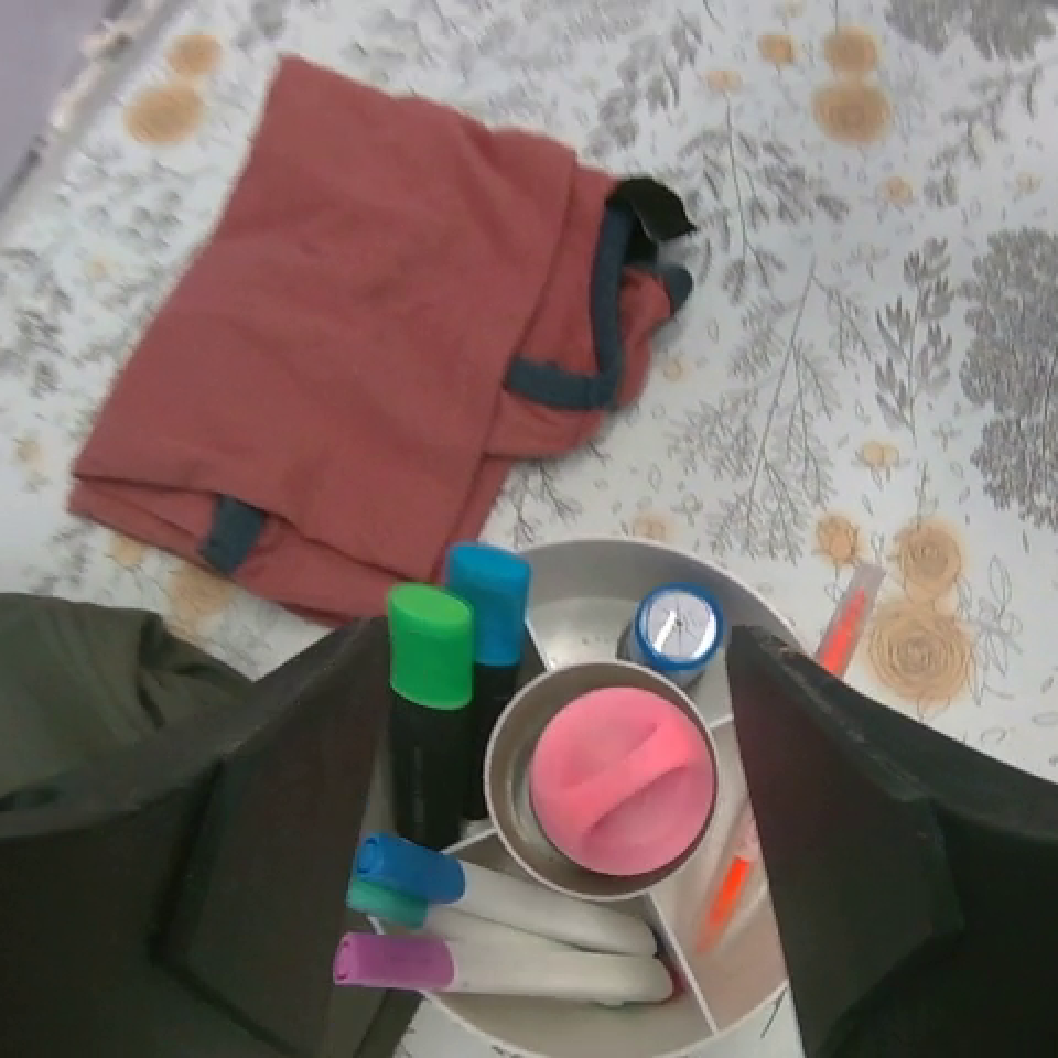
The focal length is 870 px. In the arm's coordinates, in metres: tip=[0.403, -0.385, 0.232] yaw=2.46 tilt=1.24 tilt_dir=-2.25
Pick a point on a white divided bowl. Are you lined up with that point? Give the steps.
White divided bowl: pixel (589, 583)
Where the gripper would land if it went straight down: (558, 700)
Error right in the picture ≈ 0.010 m
Error up in the picture ≈ 0.053 m
Picture right, in the arm's axes = (cos(yaw), sin(yaw)) = (cos(2.46), sin(2.46)) = (-0.777, 0.630)
Picture up, in the arm's axes = (-sin(yaw), cos(yaw)) = (-0.630, -0.777)
Move = error right * picture right + error up * picture up = 0.010 * (-0.777, 0.630) + 0.053 * (-0.630, -0.777) = (-0.041, -0.035) m
Goal = tip + move = (0.403, -0.385) + (-0.041, -0.035) = (0.362, -0.420) m
Distance to move = sqrt((-0.041)^2 + (-0.035)^2) = 0.054 m
Lined up (within 0.02 m)? 0.054 >= 0.02, so no
